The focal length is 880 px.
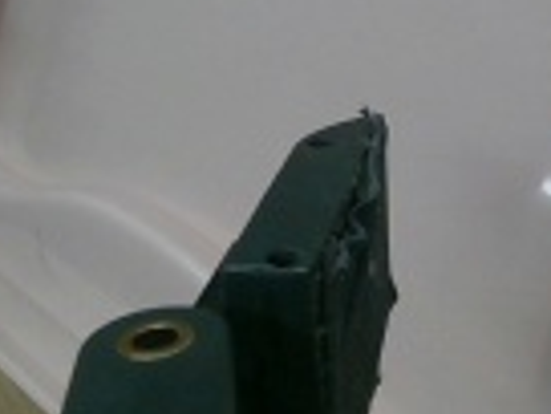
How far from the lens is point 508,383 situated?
5.71 inches

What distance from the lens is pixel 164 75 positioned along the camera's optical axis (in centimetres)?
20.4

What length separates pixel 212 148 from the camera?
19.6 centimetres

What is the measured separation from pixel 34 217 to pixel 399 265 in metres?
0.10

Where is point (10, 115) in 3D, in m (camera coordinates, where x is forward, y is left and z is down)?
(0.239, 0.063, -0.023)

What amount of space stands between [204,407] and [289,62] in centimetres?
12.5

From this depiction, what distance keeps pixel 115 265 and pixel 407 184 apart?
74 millimetres

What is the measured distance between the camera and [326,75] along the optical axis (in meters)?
0.17

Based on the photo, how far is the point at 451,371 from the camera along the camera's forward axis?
155 mm

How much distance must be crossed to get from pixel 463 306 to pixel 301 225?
80mm

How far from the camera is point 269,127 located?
0.606 feet

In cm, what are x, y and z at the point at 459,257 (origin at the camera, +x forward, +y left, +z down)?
(15.3, -3.2, 0.9)

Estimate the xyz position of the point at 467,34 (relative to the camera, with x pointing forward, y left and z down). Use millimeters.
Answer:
(152, -34, -30)

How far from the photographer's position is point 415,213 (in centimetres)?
16.2

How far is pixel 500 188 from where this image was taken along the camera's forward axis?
145 mm

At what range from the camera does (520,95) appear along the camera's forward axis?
14.1cm
